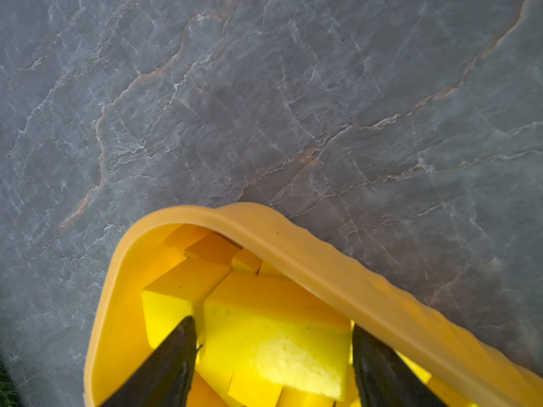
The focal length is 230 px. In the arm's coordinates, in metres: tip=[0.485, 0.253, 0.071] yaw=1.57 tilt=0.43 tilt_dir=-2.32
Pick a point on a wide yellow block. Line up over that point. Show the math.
Wide yellow block: pixel (253, 390)
Spot straight below the gripper: (273, 331)
Error right in the picture ≈ -0.020 m
Error up in the picture ≈ -0.060 m
Picture right, in the arm's axes = (cos(yaw), sin(yaw)) = (cos(1.57), sin(1.57)) = (0.001, 1.000)
Picture up, in the arm's axes = (-sin(yaw), cos(yaw)) = (-1.000, 0.001)
Move = error right · picture right + error up · picture up = -0.020 · (0.001, 1.000) + (-0.060) · (-1.000, 0.001) = (0.060, -0.020) m
New position = tip + move = (0.485, 0.253) + (0.060, -0.020) = (0.545, 0.233) m
Length of the move = √(0.060² + (-0.020)²) = 0.063 m
Lined up to begin with (within 0.02 m)? 0.063 ≥ 0.02, so no
